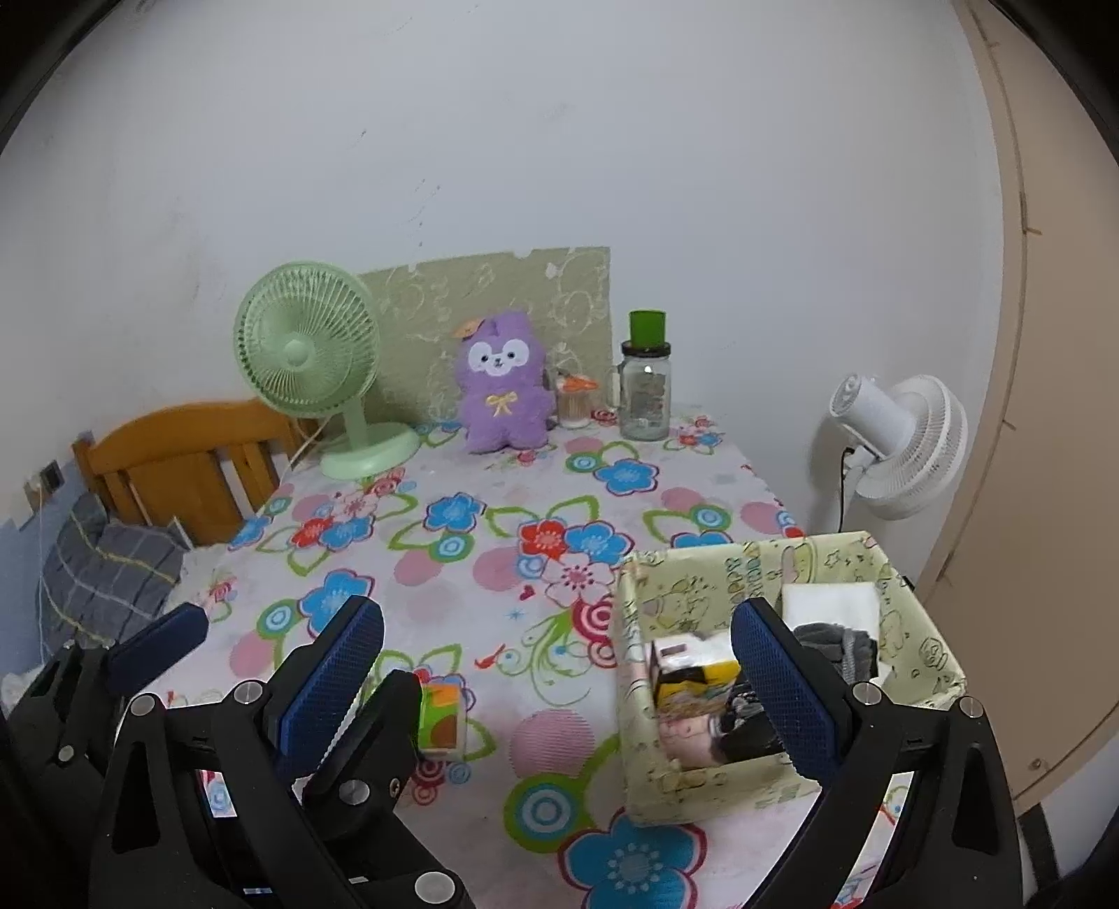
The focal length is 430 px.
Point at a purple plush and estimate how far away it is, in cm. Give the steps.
Location: (507, 405)
Edges: (459, 384), (542, 378)
Apparent size = sqrt((542 - 459)**2 + (384 - 378)**2) = 83 px
Real size ~ 12.6 cm
Distance = focal length * real size / apparent size = 430 * 12.6 / 83 = 65.3 cm
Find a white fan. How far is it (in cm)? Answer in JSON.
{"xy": [910, 431], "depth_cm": 57.3}
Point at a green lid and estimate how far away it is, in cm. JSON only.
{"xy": [647, 323], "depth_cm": 56.1}
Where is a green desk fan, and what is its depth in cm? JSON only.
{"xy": [305, 335], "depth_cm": 44.5}
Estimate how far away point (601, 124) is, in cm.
51.1
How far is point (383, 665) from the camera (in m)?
0.316
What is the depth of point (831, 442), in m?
0.810
